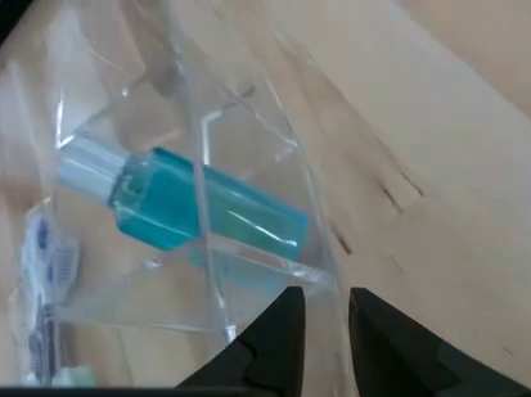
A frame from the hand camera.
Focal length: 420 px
How much do I need to move up or down, in my own frame, to center the gripper on the white cap? [centimetres] Roughly is fine.
3 centimetres up
In image terms, is the white cap left of the end effector? Write 1 for yes and 0 for no.
1
Would a 10 centimetres advance of the TCP along its approach vector fall short of the white cap? Write 1 for yes and 0 for no.
0
